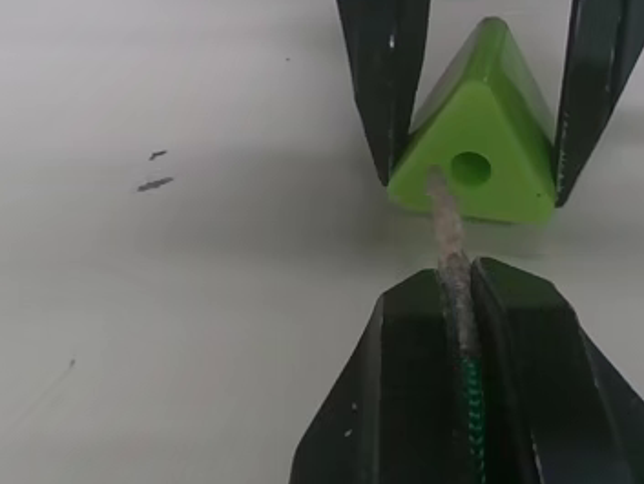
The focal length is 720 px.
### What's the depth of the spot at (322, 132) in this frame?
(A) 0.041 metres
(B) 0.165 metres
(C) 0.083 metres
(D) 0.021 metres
B

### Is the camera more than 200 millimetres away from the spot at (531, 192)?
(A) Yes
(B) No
B

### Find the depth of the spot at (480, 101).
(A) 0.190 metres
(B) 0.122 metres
B

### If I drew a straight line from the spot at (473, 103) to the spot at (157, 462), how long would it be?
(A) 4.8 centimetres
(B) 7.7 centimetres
B

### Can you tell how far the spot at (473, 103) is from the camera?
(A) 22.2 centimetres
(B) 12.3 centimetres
B

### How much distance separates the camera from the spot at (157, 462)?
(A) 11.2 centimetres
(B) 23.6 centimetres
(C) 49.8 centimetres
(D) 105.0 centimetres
A

